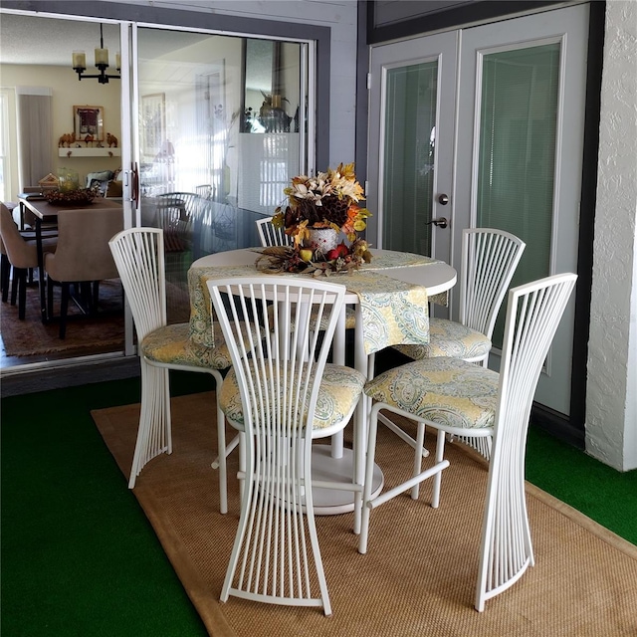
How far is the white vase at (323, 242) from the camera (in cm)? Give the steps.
Edges: (307, 240), (338, 239)
True span ≈ 11.9 cm
Span in the image = √((338 - 307)² + (240 - 239)²) = 31 px
Focal length ≈ 740 px
Distance from the camera = focal length · true span / span in the image = 740 · 11.9 / 31 = 284.1 cm
